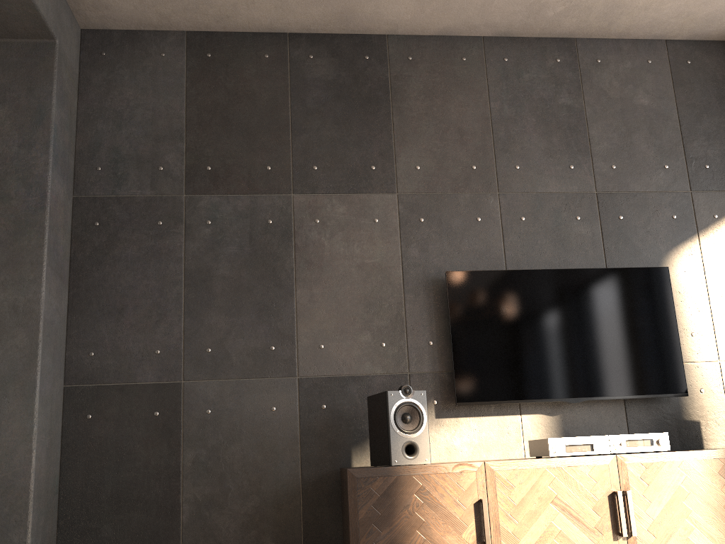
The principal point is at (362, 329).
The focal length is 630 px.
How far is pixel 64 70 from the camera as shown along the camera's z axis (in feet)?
10.8

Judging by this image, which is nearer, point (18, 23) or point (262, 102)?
point (18, 23)

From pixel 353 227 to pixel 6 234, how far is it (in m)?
1.72

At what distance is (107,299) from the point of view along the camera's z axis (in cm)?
324

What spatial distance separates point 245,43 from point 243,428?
7.23ft

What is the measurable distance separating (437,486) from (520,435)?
80 centimetres

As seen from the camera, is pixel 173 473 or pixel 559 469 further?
pixel 173 473

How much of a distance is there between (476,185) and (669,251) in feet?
3.86

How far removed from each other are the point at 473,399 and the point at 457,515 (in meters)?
0.73

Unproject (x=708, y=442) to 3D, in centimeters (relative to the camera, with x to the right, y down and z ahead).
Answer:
(187, 61, 338)

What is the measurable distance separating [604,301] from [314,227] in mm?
1639

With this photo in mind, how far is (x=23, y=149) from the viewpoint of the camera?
3.06 metres

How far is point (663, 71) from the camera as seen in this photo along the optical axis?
385 cm

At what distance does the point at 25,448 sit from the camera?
2.78m

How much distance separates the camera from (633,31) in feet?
12.5

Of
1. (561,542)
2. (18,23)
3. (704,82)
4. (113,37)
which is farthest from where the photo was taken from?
(704,82)

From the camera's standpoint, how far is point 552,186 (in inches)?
142

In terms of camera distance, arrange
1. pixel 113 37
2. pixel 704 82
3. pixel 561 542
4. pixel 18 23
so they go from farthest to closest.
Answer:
pixel 704 82 → pixel 113 37 → pixel 18 23 → pixel 561 542

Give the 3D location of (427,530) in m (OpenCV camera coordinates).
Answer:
(0.27, 0.85, 2.64)

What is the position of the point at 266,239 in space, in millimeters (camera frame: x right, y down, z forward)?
(-520, -485, 3389)

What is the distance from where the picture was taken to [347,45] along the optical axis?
3.68 meters

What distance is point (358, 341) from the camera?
332 cm

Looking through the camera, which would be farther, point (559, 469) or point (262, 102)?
point (262, 102)
